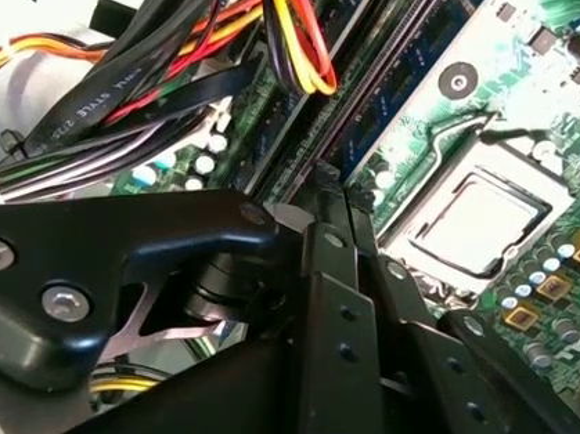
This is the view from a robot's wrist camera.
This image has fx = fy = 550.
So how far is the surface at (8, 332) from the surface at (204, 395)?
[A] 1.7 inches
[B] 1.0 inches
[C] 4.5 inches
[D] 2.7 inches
B
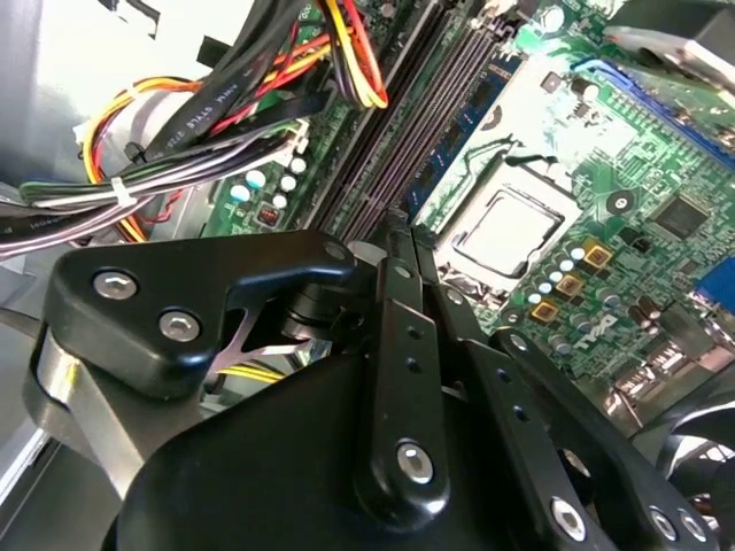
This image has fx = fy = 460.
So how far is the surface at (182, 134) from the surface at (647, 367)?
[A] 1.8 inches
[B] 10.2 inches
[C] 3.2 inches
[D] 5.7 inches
B
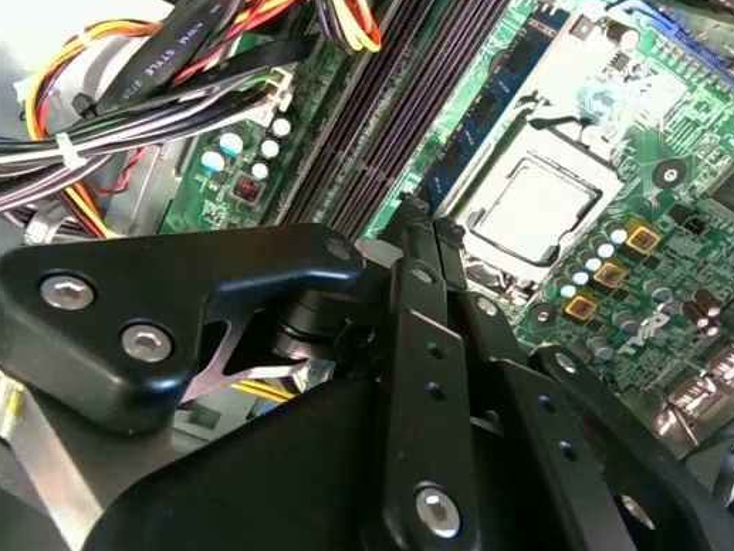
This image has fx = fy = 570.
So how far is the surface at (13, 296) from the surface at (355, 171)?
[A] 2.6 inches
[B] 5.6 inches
B
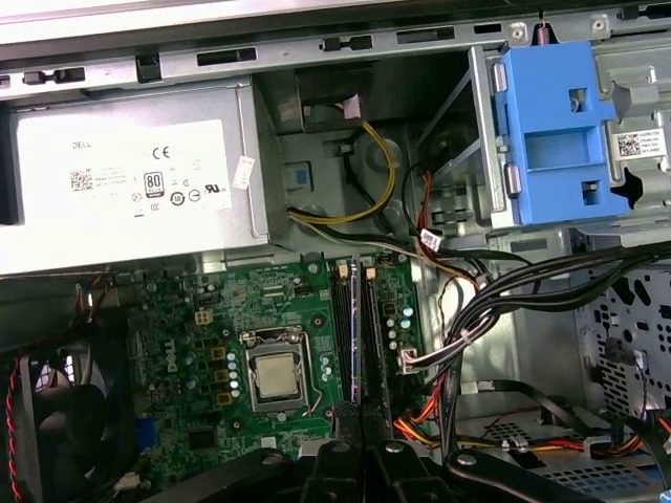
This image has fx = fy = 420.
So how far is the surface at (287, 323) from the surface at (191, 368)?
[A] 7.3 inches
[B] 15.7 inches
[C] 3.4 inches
C
